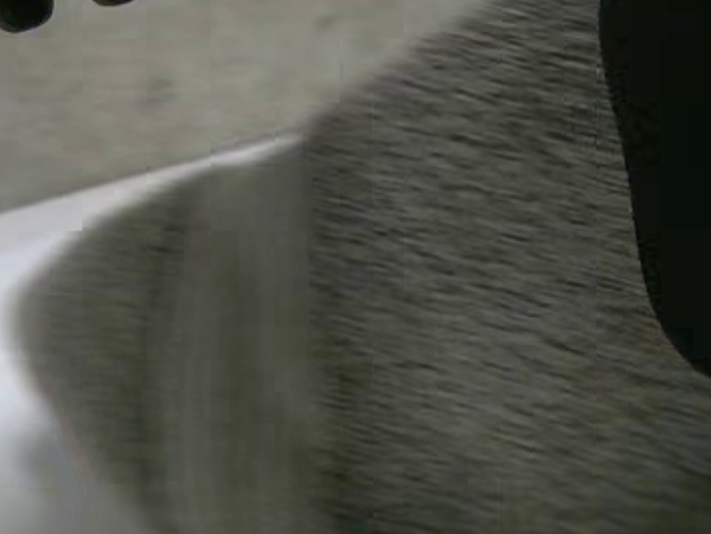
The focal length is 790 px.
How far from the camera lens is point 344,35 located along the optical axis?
0.814 meters

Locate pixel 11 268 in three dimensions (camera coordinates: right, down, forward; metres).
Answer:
(-0.215, 0.000, 0.488)

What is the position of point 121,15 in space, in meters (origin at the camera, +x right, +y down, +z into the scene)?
(-0.203, -0.219, 0.665)

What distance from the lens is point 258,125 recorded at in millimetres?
769

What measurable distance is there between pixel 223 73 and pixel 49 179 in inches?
7.54

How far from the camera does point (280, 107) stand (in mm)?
780

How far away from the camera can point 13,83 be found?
2.037ft

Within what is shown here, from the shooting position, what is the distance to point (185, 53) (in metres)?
0.707

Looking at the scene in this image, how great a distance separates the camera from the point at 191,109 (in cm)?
72.1

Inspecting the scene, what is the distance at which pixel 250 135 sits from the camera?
2.508 ft

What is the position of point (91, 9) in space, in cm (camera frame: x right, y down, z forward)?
(-22.4, -21.9, 64.7)

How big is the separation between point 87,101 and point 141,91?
0.050 meters

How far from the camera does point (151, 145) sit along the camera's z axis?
27.68 inches

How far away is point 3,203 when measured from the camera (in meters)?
0.631
